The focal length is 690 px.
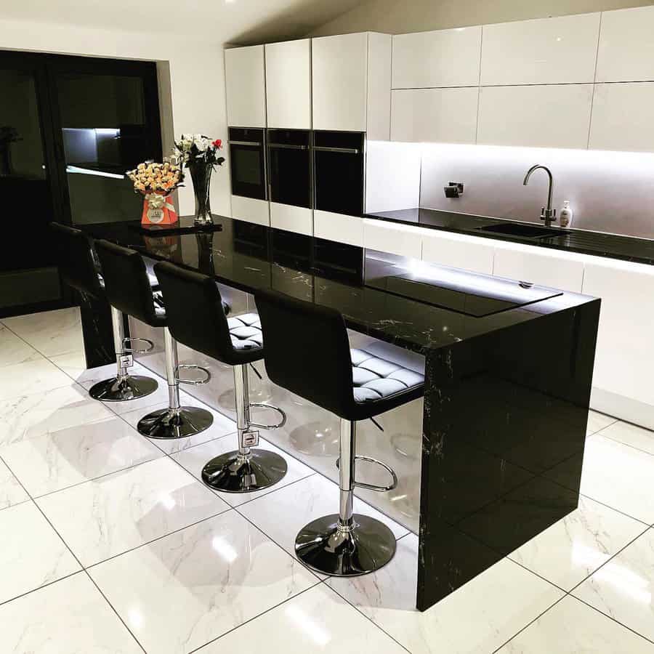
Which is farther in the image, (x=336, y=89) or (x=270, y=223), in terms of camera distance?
(x=270, y=223)

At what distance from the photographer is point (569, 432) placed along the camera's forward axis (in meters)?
2.84

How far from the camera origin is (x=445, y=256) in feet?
15.7

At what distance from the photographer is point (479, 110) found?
4.59 metres

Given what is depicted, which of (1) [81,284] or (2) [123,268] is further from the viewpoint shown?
(1) [81,284]

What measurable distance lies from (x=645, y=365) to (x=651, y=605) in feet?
5.35

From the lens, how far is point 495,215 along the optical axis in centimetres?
525

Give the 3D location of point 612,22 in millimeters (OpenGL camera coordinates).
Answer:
(1584, 1689, -3812)

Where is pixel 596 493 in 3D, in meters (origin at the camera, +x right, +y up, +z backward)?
(1.26, -0.78, -3.21)

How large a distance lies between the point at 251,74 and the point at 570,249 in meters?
3.43

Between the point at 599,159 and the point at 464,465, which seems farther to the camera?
the point at 599,159

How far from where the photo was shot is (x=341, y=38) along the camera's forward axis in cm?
511

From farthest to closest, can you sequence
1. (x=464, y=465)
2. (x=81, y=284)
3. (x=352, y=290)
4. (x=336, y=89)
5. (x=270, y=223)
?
1. (x=270, y=223)
2. (x=336, y=89)
3. (x=81, y=284)
4. (x=352, y=290)
5. (x=464, y=465)

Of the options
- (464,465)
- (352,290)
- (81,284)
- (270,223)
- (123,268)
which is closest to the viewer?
(464,465)

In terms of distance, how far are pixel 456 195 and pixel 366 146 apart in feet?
2.75

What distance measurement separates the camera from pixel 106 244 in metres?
3.49

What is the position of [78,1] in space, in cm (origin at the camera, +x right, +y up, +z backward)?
(-186, 243, -513)

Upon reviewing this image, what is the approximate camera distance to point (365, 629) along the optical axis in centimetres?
236

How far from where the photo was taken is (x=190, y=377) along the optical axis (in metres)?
4.21

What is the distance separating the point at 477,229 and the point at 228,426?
7.00ft

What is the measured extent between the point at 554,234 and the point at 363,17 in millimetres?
2686

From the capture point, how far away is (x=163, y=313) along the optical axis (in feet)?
11.4

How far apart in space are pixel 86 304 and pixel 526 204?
10.6ft
